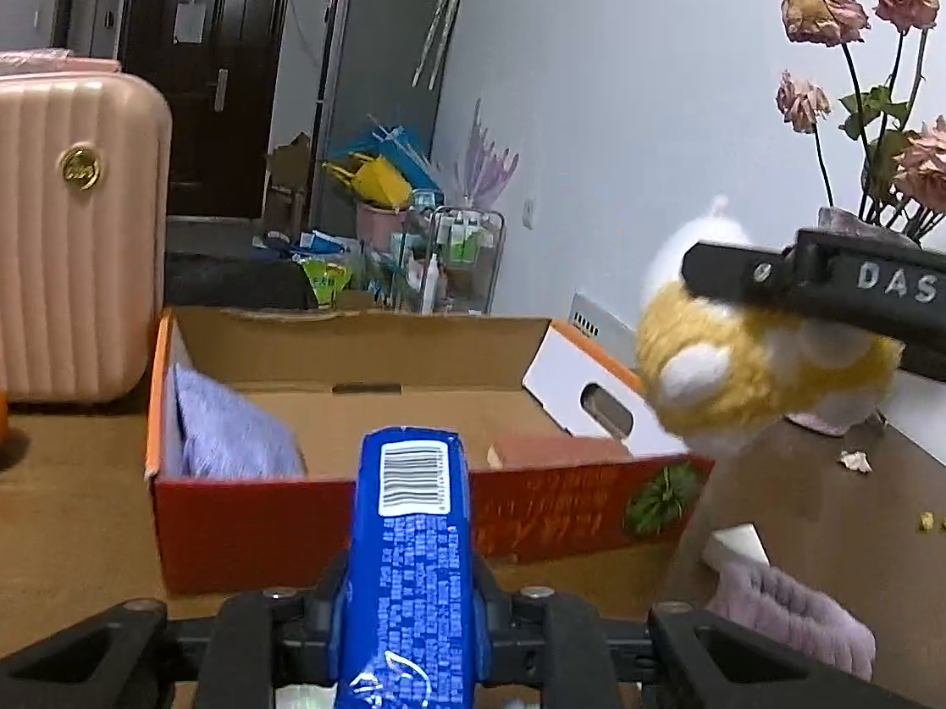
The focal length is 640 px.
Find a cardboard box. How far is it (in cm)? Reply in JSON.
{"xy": [340, 376], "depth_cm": 49.9}
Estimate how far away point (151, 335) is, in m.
0.411
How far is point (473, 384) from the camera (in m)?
0.543
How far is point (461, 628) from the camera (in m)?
0.110
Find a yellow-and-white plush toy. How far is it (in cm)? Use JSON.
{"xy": [721, 373], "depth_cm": 18.8}
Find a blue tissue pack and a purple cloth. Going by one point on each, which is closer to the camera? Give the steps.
Blue tissue pack: pixel (406, 610), depth ≈ 11.3 cm
Purple cloth: pixel (759, 598), depth ≈ 26.2 cm
Comparison: 11.3 < 26.2
Closer: blue tissue pack
